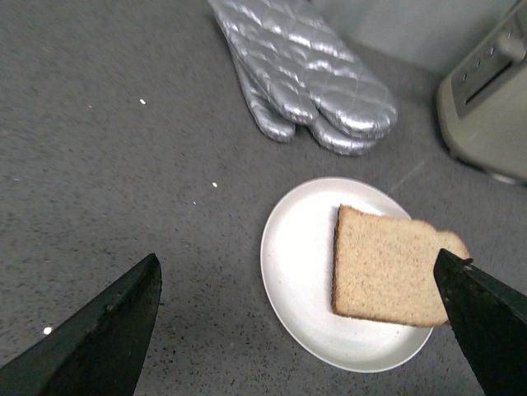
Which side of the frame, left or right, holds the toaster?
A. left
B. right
B. right

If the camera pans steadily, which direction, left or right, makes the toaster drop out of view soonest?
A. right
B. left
B. left

